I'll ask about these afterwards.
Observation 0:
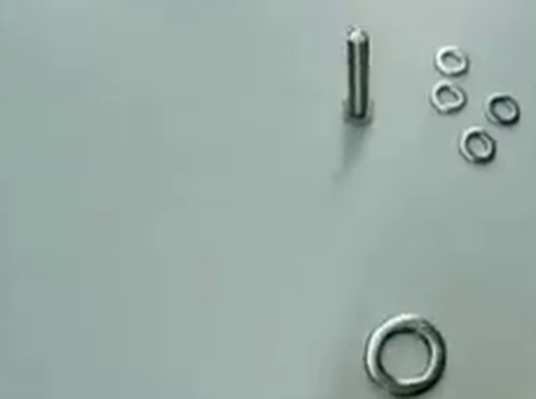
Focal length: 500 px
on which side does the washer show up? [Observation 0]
right
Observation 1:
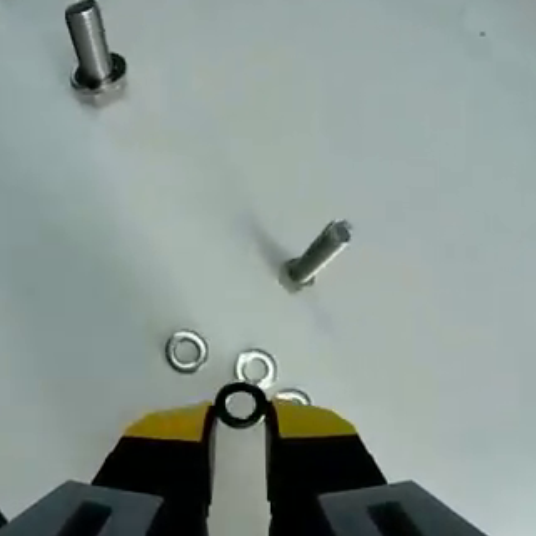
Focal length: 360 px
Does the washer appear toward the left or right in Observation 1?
left
